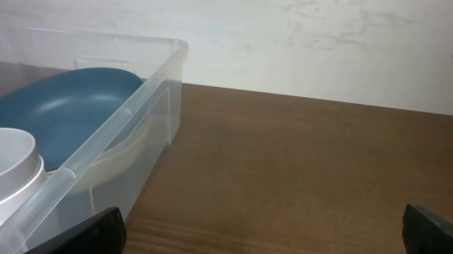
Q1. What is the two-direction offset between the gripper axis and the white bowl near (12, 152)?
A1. left by 175 millimetres, then down by 30 millimetres

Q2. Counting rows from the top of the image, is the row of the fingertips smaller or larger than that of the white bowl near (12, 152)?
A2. larger

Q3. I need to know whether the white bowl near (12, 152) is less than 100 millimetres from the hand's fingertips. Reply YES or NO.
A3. NO

